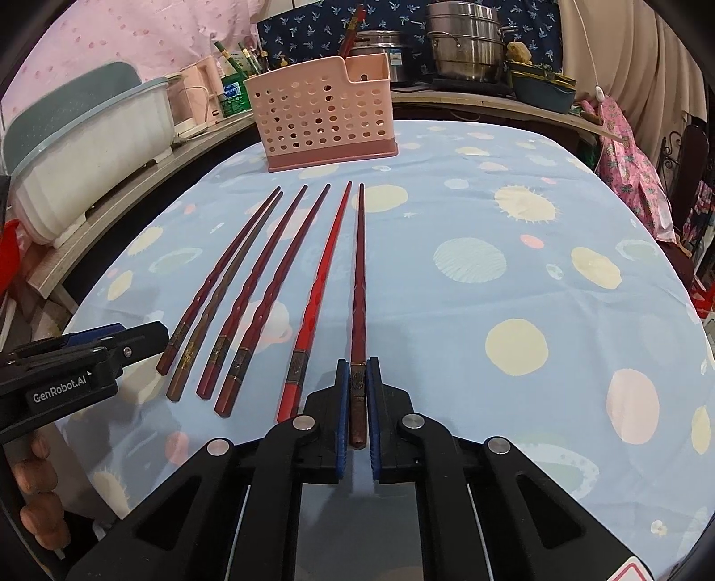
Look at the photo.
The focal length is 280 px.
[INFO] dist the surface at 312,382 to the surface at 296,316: 4.6 cm
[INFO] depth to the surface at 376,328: 14.6 cm
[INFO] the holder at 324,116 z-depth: 28.7 cm
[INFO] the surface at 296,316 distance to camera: 16.0 cm
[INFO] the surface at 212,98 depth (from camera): 59.7 cm
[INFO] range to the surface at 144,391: 13.3 cm
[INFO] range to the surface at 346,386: 9.8 cm
